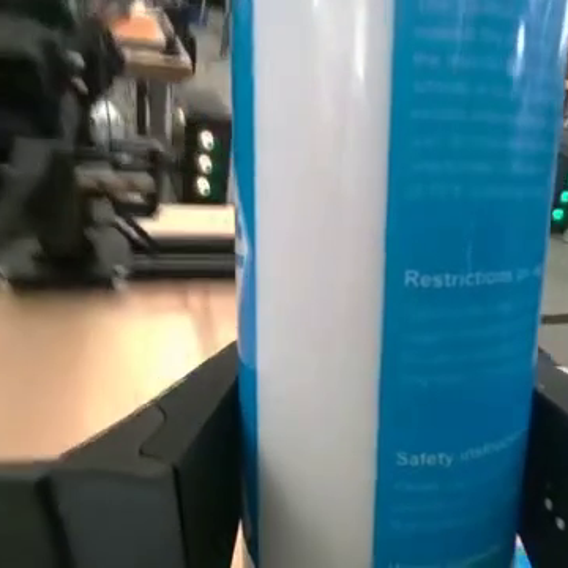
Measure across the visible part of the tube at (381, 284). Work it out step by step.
Actual size ≈ 4.1 cm
Endpoints: (239, 284), (540, 284)
Size in pixels = 540 - 239 = 301 px
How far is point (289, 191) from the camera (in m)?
0.064
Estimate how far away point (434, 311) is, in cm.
6.4
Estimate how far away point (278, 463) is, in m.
0.071
